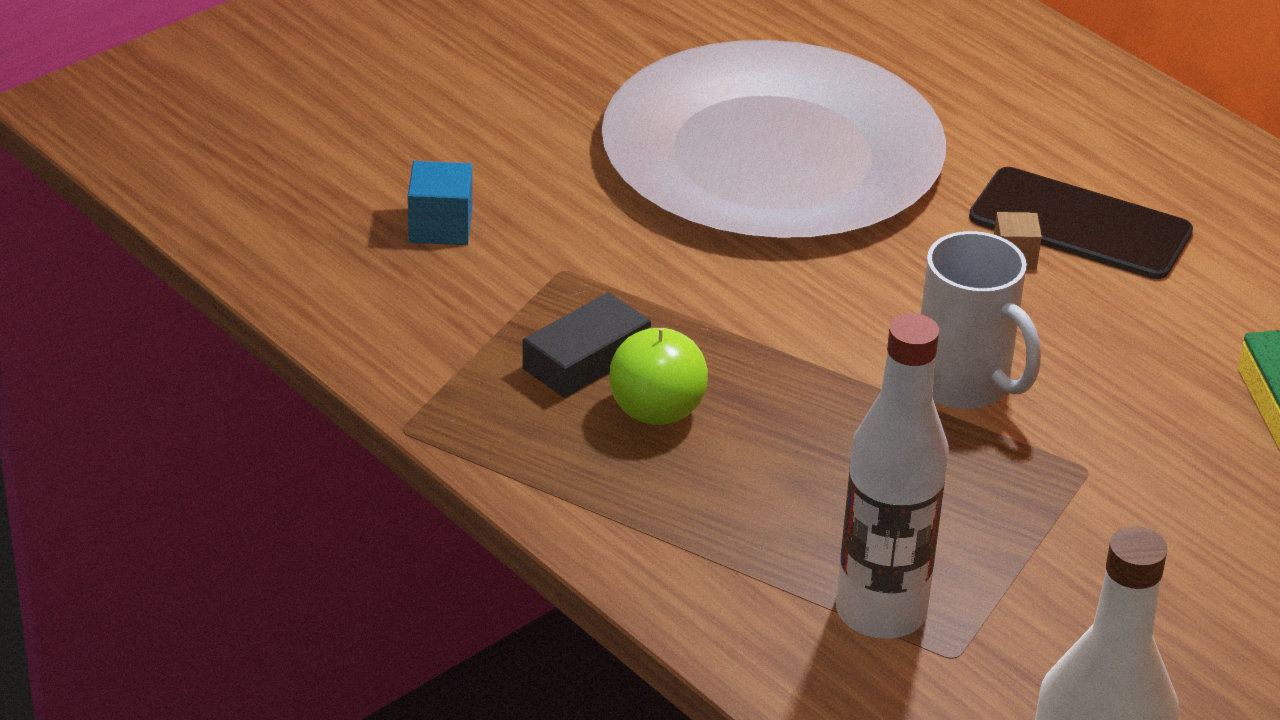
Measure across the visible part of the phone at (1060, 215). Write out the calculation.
Real span ≈ 15.9 cm
Opposite edges: (982, 192), (1181, 252)
Span in pixels = √((1181 - 982)² + (252 - 192)²) = 208 px
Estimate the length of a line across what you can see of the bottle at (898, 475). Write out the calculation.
Real span ≈ 5.9 cm
Opposite edges: (849, 469), (944, 481)
Span in pixels = √((944 - 849)² + (481 - 469)²) = 96 px
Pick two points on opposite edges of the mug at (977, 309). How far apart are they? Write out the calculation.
Real span ≈ 12.3 cm
Opposite edges: (967, 231), (990, 404)
Span in pixels = √((990 - 967)² + (404 - 231)²) = 175 px
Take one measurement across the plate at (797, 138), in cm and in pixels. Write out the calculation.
Real span ≈ 26.7 cm
Opposite edges: (603, 138), (945, 138)
Span in pixels = 945 - 603 = 342 px
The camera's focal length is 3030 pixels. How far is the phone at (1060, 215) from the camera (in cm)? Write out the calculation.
Distance from the camera = focal length · real span / span in pixels = 3030 · 15.9 / 208 = 231.6 cm
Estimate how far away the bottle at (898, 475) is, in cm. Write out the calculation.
Distance from the camera = focal length · real span / span in pixels = 3030 · 5.9 / 96 = 186.2 cm
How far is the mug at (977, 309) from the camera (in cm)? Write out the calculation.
Distance from the camera = focal length · real span / span in pixels = 3030 · 12.3 / 175 = 213.0 cm
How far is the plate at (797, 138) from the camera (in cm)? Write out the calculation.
Distance from the camera = focal length · real span / span in pixels = 3030 · 26.7 / 342 = 236.6 cm
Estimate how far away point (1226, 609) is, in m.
1.984
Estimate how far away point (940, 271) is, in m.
2.130
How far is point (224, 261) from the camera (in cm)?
223.7
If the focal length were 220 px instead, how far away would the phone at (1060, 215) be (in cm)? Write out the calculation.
Distance from the camera = focal length · real span / span in pixels = 220 · 15.9 / 208 = 16.8 cm
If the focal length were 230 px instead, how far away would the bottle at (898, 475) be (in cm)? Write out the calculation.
Distance from the camera = focal length · real span / span in pixels = 230 · 5.9 / 96 = 14.1 cm
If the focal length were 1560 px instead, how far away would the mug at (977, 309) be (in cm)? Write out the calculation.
Distance from the camera = focal length · real span / span in pixels = 1560 · 12.3 / 175 = 109.6 cm
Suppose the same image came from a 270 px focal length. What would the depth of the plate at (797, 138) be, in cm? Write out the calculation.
Distance from the camera = focal length · real span / span in pixels = 270 · 26.7 / 342 = 21.1 cm
